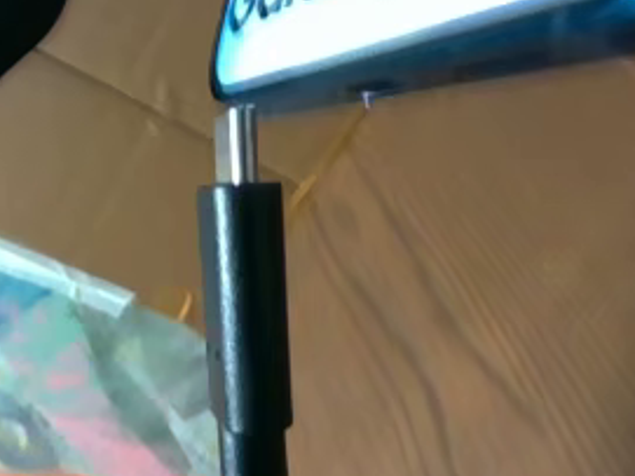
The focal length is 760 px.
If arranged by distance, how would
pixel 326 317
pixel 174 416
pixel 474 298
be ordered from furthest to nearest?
pixel 174 416
pixel 326 317
pixel 474 298

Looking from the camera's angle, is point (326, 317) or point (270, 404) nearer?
point (270, 404)

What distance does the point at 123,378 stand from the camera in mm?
902

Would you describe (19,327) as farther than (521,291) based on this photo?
Yes

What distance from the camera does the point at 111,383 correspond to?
35.46 inches

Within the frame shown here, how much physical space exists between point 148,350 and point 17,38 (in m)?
0.732

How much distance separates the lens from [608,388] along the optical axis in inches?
16.05

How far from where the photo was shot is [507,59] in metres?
0.057

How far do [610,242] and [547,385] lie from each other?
0.089 meters

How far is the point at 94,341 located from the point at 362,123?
1.294 ft

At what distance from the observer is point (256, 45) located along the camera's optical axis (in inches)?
3.57

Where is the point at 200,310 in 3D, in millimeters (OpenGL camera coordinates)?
(-138, -85, -872)

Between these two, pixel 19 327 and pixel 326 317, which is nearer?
pixel 326 317

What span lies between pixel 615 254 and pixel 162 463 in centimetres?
71.1

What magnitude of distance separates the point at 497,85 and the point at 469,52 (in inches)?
22.72

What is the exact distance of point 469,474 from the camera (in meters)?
0.459

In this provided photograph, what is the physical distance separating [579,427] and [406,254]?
9.18 inches

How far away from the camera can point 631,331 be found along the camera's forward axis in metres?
0.412

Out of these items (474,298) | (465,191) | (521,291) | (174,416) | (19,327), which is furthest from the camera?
(174,416)

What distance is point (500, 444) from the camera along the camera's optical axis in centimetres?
44.9

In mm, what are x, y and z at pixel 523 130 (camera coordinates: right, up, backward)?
(144, 75, -564)

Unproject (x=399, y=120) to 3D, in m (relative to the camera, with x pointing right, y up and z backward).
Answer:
(0.073, 0.107, -0.724)

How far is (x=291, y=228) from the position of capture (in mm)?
815
